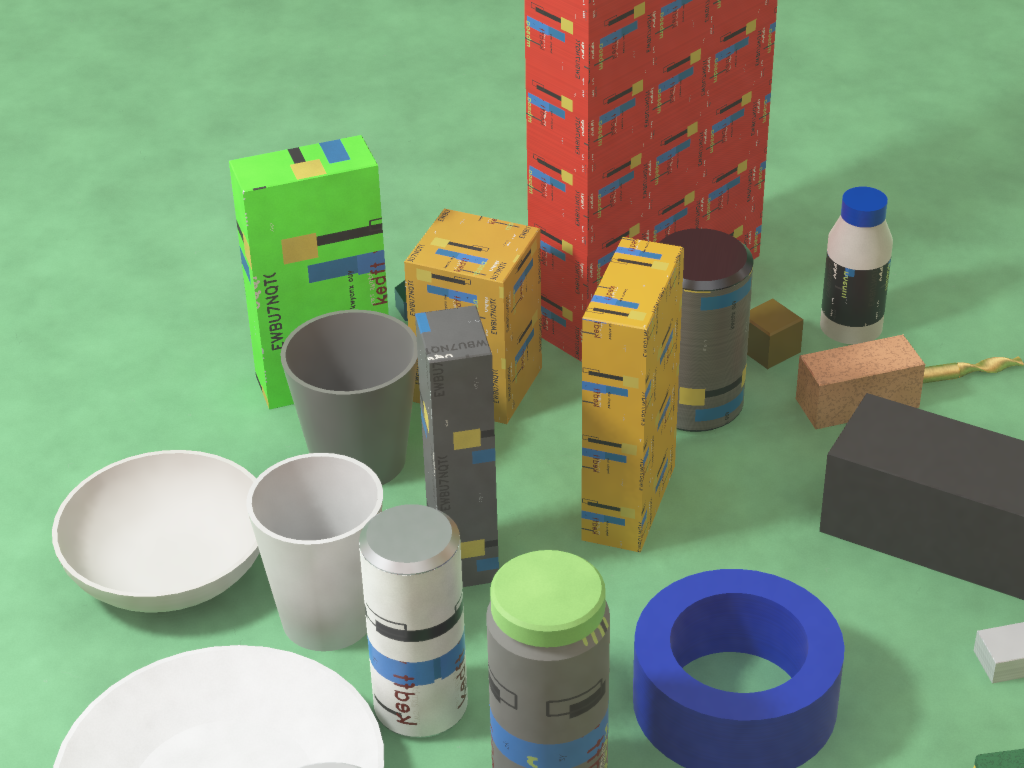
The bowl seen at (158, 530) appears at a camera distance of 4.1 ft.
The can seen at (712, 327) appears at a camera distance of 4.2 ft.
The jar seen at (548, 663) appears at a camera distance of 3.2 ft.
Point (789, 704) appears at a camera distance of 3.5 ft.
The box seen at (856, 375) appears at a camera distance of 4.3 ft.
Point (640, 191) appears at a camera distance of 4.4 ft.
